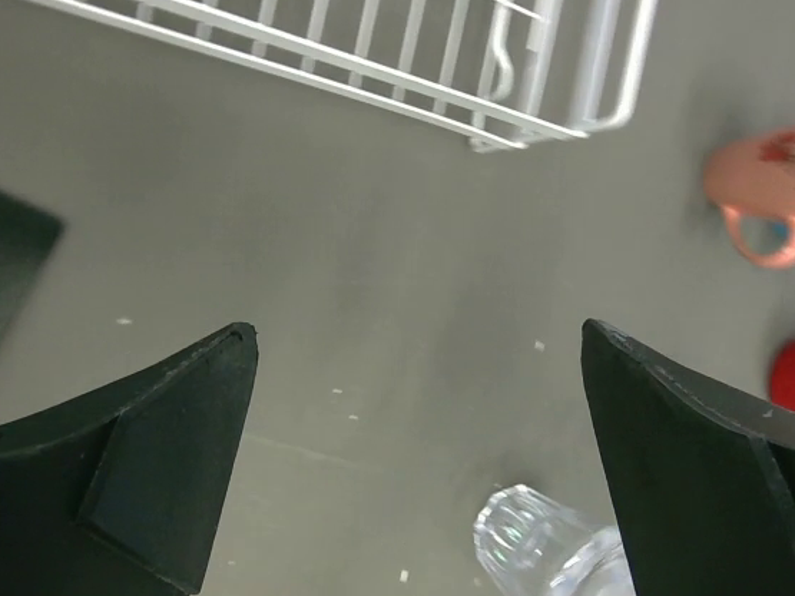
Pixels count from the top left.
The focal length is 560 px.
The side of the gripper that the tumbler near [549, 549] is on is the right.
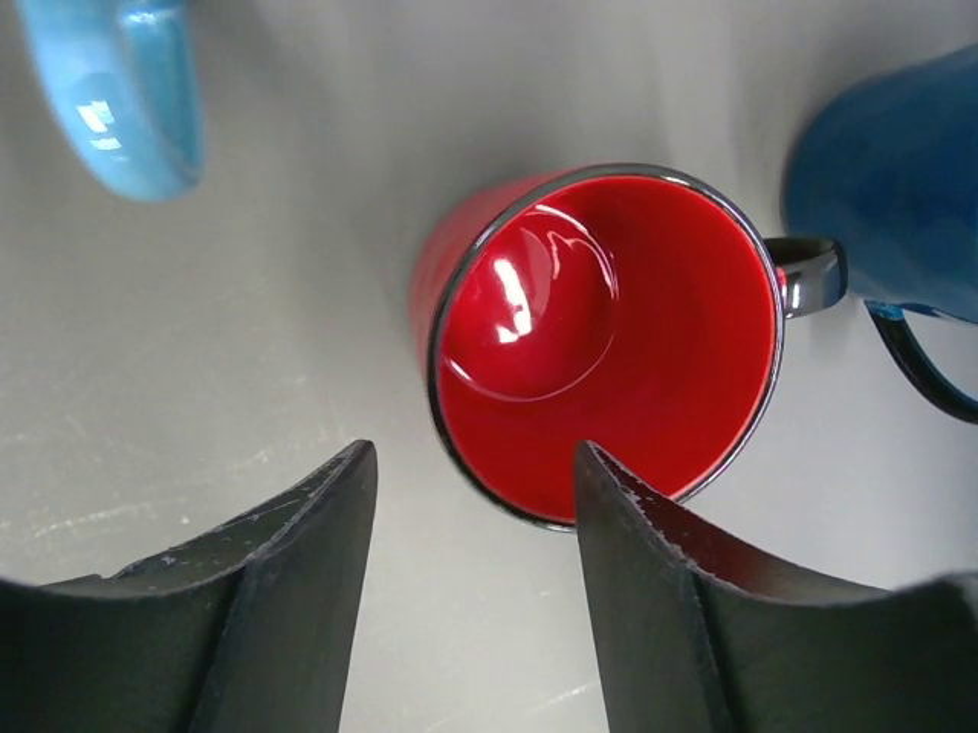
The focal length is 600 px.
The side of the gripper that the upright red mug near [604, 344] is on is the right.
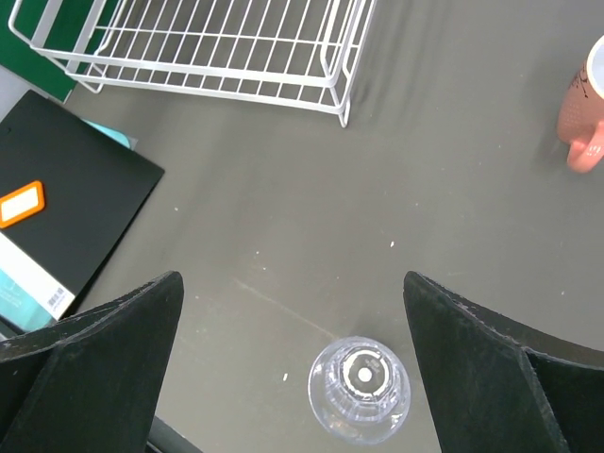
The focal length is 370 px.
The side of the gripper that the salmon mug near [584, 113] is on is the right.
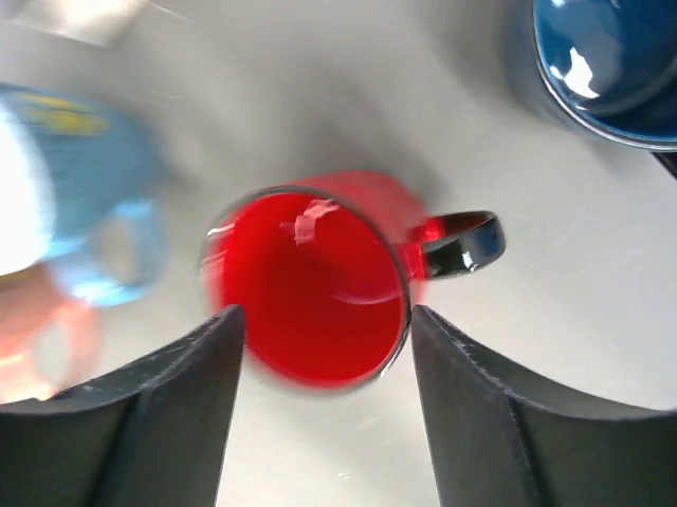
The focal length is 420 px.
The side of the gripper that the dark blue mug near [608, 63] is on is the right.
